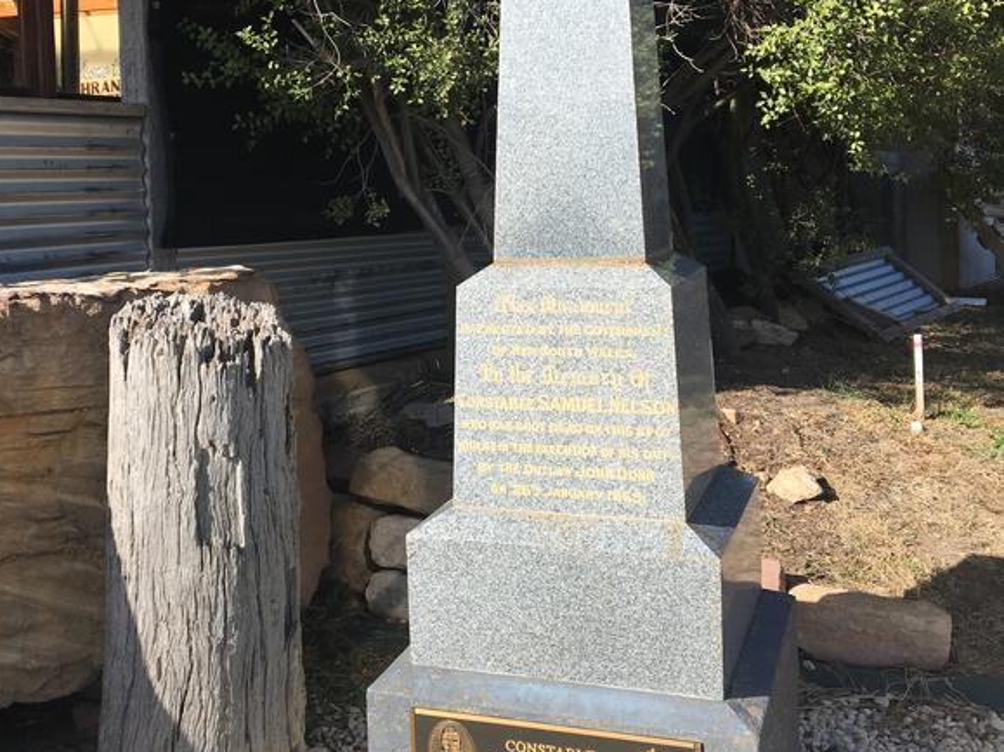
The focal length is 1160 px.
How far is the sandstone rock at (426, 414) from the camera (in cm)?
662.7
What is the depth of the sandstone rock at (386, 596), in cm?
528.9
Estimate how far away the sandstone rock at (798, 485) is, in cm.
604.7
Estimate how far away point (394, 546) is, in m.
5.445
